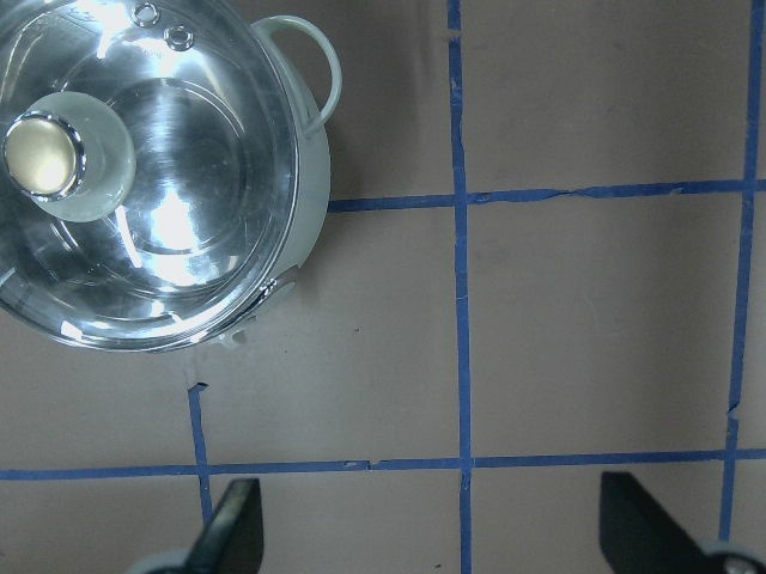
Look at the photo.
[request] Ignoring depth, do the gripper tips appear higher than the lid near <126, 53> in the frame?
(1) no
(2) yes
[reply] 1
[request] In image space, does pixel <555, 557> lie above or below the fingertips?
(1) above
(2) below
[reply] 2
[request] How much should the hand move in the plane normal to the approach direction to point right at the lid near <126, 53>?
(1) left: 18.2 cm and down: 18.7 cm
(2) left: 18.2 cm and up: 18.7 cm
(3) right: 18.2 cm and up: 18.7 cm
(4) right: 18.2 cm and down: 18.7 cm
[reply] 2
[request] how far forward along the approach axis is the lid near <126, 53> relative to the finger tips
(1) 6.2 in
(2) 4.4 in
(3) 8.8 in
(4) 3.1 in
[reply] 3
